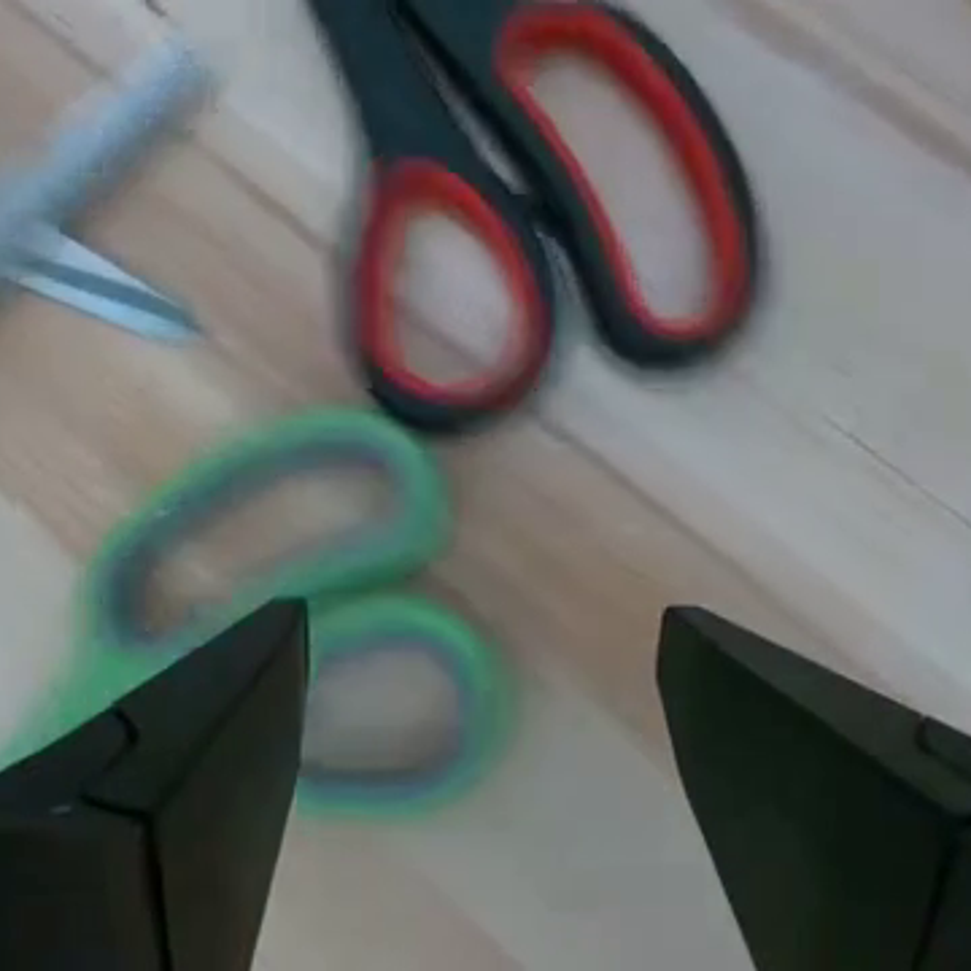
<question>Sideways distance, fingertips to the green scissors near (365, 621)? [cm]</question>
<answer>1.8 cm to the left</answer>
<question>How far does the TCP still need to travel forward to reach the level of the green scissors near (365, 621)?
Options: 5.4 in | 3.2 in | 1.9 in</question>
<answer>1.9 in</answer>
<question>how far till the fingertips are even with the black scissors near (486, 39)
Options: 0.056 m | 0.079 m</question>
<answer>0.079 m</answer>
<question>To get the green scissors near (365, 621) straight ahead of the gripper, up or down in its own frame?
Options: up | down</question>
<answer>down</answer>
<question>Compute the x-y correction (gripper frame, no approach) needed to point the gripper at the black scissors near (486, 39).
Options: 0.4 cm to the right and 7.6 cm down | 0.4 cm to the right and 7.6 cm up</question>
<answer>0.4 cm to the right and 7.6 cm up</answer>
